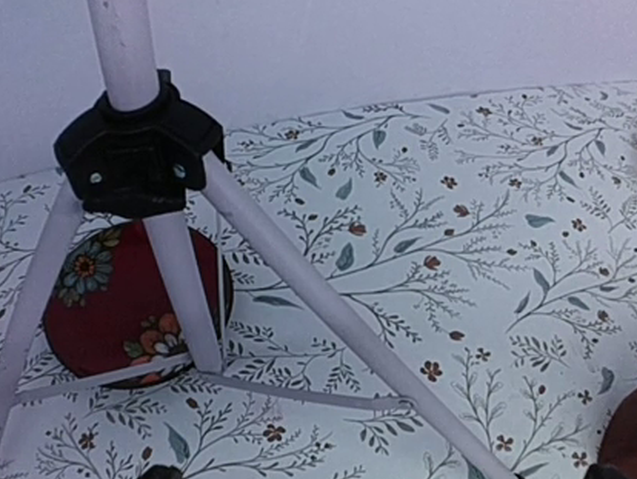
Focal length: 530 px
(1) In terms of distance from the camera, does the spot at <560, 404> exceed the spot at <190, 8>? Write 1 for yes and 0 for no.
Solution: 0
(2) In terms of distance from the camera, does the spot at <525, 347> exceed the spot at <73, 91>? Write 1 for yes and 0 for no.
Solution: 0
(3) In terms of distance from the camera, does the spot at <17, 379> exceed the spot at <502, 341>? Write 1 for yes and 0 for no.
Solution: 0
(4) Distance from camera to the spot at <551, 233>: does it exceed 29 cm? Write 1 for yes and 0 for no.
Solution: 1
